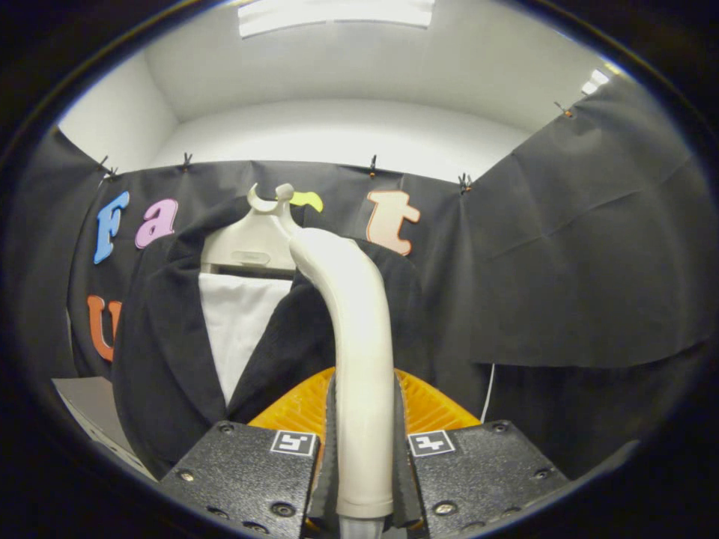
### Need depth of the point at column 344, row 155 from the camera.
It's 92.4 cm away.

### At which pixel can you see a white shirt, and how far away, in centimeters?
column 235, row 322, 21.4 cm

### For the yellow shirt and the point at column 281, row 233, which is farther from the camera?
I'd need a view that shows the yellow shirt, and this one doesn't.

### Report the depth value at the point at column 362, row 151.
It's 94.3 cm away.

